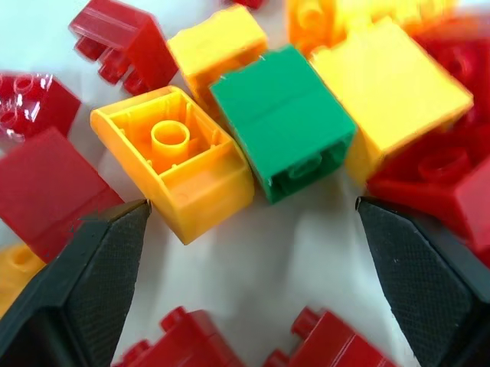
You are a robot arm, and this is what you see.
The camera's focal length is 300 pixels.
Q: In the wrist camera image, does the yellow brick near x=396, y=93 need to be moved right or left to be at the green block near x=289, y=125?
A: left
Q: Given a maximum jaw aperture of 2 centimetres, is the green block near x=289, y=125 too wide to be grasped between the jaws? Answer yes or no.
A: yes
